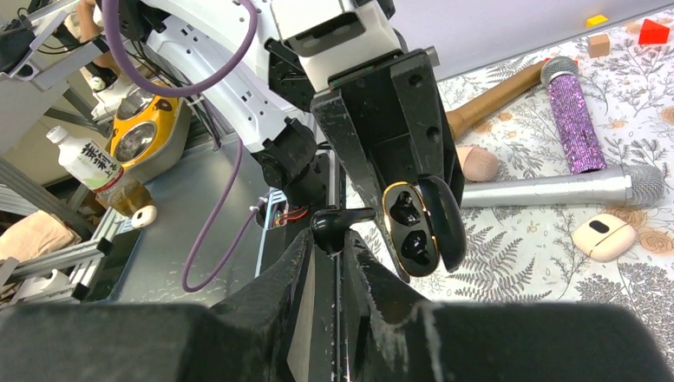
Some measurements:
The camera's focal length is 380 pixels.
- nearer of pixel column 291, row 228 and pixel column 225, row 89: pixel column 225, row 89
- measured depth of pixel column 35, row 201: 201.7 centimetres
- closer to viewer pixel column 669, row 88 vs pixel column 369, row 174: pixel column 369, row 174
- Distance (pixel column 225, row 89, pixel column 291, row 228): 23.9 centimetres
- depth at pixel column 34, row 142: 227.8 centimetres
